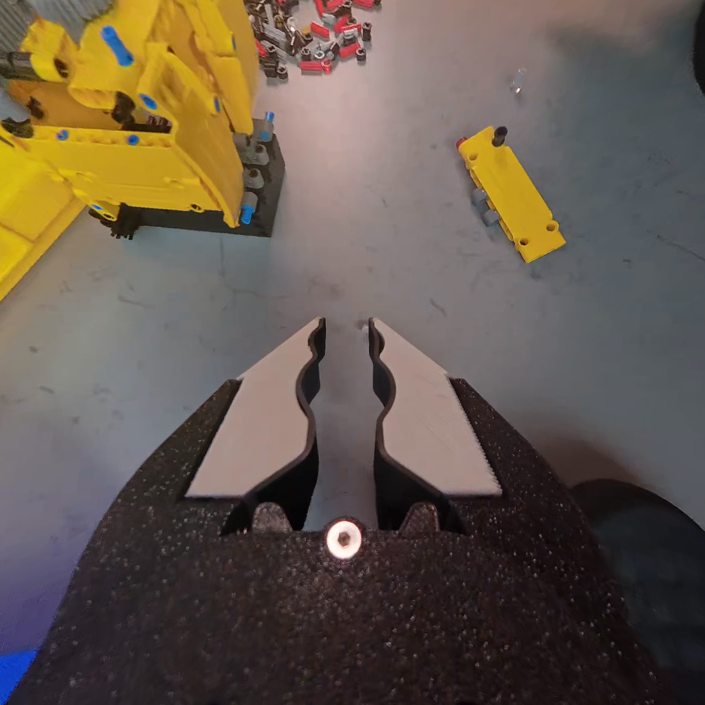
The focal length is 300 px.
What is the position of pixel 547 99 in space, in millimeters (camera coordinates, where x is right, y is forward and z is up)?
(138, 209, 178)

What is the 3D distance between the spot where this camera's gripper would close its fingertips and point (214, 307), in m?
0.094

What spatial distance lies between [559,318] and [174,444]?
20.2 centimetres

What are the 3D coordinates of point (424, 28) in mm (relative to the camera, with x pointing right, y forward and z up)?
(55, 226, 247)

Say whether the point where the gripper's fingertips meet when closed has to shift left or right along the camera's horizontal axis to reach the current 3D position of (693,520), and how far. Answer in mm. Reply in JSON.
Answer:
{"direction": "right", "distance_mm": 161}

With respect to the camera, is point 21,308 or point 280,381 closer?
point 280,381

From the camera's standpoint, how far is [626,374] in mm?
168

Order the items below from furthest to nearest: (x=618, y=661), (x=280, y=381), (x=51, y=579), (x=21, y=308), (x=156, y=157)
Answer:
(x=21, y=308) > (x=51, y=579) > (x=156, y=157) > (x=280, y=381) > (x=618, y=661)

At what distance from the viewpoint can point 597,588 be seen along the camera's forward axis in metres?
0.050

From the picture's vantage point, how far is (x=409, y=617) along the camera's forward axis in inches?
1.70

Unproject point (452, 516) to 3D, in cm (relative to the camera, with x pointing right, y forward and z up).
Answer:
(2.1, 6.3, -3.5)

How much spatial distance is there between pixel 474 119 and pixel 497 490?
0.247 meters

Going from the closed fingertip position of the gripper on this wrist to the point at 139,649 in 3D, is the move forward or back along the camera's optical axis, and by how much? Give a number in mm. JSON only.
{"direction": "back", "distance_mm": 112}

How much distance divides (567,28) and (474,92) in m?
0.092

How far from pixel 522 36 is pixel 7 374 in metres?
0.422

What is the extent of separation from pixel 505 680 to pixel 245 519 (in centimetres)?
4.9

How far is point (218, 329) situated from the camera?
18.3cm

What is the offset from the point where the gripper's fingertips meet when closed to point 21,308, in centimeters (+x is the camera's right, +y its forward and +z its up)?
(-21.2, 3.7, 1.4)

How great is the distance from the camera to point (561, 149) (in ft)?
0.656

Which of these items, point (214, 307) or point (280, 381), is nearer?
point (280, 381)

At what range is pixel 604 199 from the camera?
19.1 cm

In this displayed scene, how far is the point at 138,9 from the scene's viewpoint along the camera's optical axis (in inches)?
4.18

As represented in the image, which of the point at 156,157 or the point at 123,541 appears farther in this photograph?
the point at 156,157

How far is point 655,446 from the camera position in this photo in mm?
160

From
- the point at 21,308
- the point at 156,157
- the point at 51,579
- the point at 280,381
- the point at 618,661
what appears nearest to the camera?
the point at 618,661

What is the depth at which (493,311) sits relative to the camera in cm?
17.9

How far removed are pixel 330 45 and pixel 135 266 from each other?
0.213m
